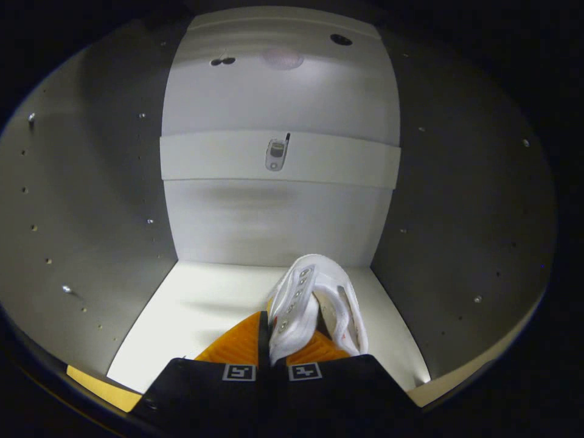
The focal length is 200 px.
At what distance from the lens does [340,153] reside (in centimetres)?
24.9

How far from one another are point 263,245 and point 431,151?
274mm

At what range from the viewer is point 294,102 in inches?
8.61

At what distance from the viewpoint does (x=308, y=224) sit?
0.285 meters

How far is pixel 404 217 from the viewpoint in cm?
24.3

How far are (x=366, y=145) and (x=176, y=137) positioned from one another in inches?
10.28

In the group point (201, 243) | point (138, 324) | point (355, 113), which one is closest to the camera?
point (138, 324)

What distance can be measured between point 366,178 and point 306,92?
0.158m

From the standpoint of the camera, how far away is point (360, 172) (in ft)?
0.855

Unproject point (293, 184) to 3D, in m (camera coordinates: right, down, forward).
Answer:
(0.003, -0.052, 0.261)

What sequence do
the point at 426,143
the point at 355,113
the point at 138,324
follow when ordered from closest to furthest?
the point at 138,324 < the point at 426,143 < the point at 355,113

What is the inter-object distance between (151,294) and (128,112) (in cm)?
26.7

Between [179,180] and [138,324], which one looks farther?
[179,180]

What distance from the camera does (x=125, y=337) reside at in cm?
11.8

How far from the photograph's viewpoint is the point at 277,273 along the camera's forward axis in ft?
0.934

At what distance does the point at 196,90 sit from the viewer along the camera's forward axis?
0.640ft

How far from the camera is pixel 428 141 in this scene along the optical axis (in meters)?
0.179

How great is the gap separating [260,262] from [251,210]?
0.317ft

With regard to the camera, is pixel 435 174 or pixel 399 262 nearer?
pixel 435 174

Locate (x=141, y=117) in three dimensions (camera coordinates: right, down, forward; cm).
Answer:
(-17.7, -14.7, 15.9)

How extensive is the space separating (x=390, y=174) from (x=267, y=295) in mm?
257

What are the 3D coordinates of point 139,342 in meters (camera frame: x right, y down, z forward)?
(-0.155, 0.148, 0.120)

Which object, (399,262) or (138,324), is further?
(399,262)
